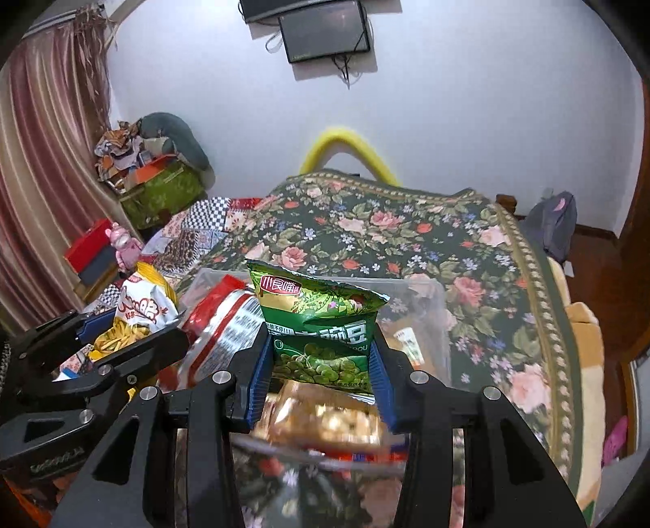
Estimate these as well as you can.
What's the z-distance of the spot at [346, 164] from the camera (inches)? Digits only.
50.3
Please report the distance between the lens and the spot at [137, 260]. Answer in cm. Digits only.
83.8
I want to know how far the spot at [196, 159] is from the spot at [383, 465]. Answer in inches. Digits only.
66.8
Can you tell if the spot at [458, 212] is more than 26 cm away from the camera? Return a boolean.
true
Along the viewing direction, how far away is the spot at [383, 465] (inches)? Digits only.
4.5
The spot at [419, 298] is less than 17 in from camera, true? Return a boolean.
true
